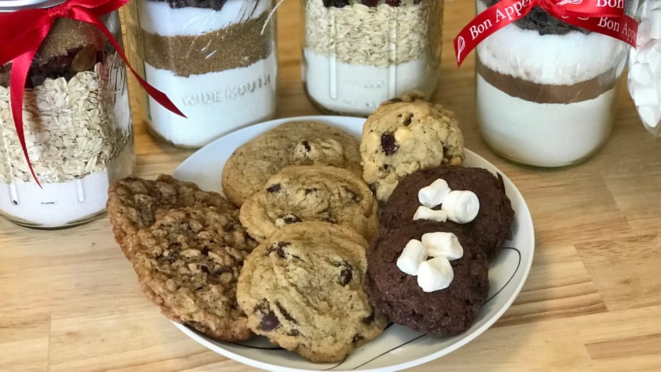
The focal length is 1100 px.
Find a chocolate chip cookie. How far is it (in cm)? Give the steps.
Position in the image: (310, 291)
Endpoints: (265, 241), (359, 345)
Apparent span = √((359 - 265)² + (345 - 241)²) = 140 px
Actual span ≈ 7.6 cm
Depth = focal length × actual span / apparent span = 1100 × 7.6 / 140 = 59.7 cm
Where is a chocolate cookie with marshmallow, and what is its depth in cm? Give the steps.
Position in the image: (453, 205)
Endpoints: (392, 192), (513, 215)
Apparent span = √((513 - 392)² + (215 - 192)²) = 123 px
Actual span ≈ 7.1 cm
Depth = focal length × actual span / apparent span = 1100 × 7.1 / 123 = 63.5 cm
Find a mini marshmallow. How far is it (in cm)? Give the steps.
Position in the image: (443, 245)
Endpoints: (422, 239), (463, 251)
Apparent span = √((463 - 422)² + (251 - 239)²) = 43 px
Actual span ≈ 2.3 cm
Depth = focal length × actual span / apparent span = 1100 × 2.3 / 43 = 58.8 cm
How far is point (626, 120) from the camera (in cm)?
79.4
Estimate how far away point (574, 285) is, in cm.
65.8
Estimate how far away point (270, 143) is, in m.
0.71
